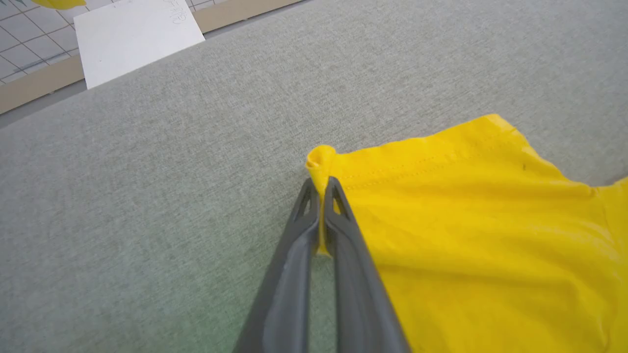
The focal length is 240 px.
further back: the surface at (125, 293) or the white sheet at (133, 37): the white sheet at (133, 37)
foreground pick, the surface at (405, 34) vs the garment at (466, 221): the garment at (466, 221)
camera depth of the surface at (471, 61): 14 cm
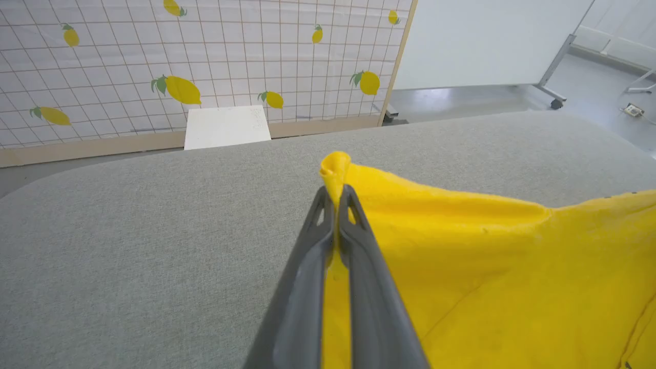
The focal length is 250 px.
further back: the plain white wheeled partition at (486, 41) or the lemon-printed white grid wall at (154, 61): the plain white wheeled partition
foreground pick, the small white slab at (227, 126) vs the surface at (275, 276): the surface at (275, 276)
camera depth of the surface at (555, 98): 138 cm
